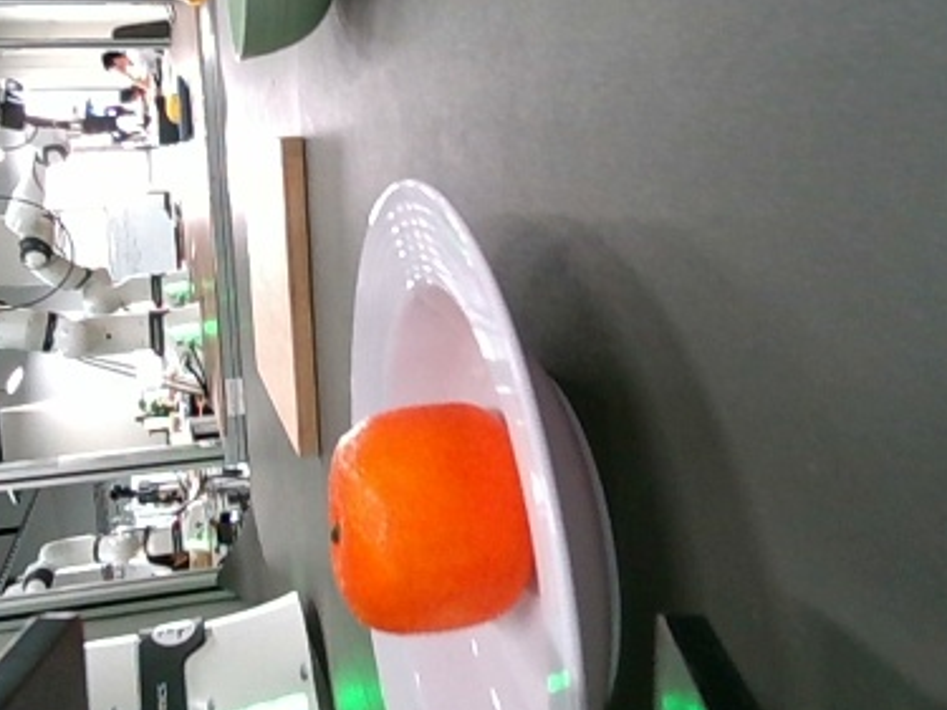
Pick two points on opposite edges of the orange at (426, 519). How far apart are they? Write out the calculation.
Actual size ≈ 6.3 cm
Opposite edges: (409, 407), (443, 629)
Apparent size = √((443 - 409)² + (629 - 407)²) = 225 px
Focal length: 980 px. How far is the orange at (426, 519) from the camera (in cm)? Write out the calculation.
Depth = focal length × actual size / apparent size = 980 × 6.3 / 225 = 27.4 cm
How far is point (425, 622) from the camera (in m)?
0.273
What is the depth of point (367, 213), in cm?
50.3
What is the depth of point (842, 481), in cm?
15.7
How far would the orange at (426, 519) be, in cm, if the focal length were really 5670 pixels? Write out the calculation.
Depth = focal length × actual size / apparent size = 5670 × 6.3 / 225 = 158.8 cm
